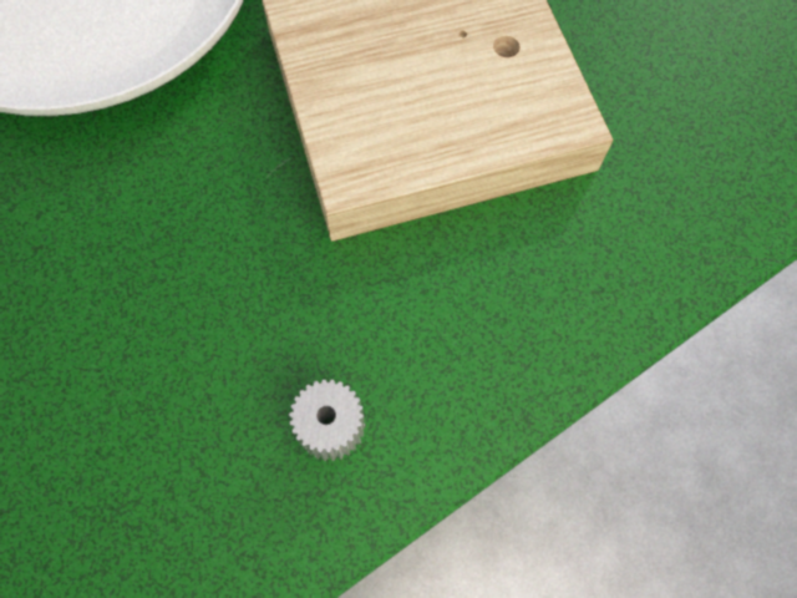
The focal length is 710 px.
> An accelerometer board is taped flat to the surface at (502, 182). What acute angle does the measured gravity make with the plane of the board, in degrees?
0
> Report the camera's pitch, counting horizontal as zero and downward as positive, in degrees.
69
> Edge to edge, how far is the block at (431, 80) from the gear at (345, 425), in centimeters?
7.1
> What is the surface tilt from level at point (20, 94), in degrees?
22
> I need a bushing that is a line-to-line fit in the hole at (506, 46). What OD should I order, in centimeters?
1.3
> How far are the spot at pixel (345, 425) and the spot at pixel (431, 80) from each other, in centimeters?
16.2
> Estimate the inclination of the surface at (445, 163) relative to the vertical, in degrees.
90
